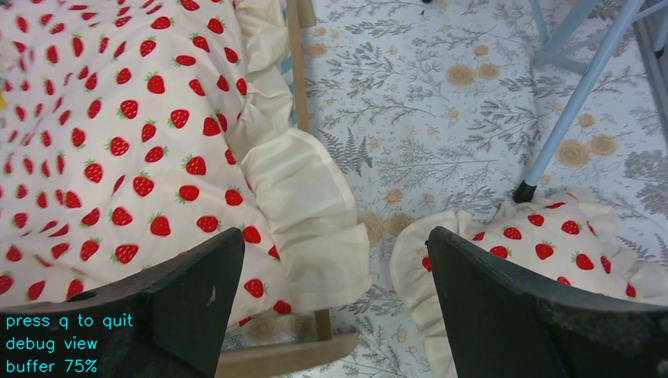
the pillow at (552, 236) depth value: 34.4cm
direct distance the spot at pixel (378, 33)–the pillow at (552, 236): 38.5cm
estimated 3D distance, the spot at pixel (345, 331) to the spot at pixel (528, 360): 34.6cm
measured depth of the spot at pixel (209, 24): 32.5cm
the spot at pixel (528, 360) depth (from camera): 7.2cm
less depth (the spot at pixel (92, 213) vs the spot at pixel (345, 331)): the spot at pixel (92, 213)
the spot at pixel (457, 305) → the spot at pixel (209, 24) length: 33.3cm
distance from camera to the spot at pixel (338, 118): 49.0cm
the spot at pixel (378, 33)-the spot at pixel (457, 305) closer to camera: the spot at pixel (457, 305)
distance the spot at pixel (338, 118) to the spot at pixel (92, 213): 31.8cm
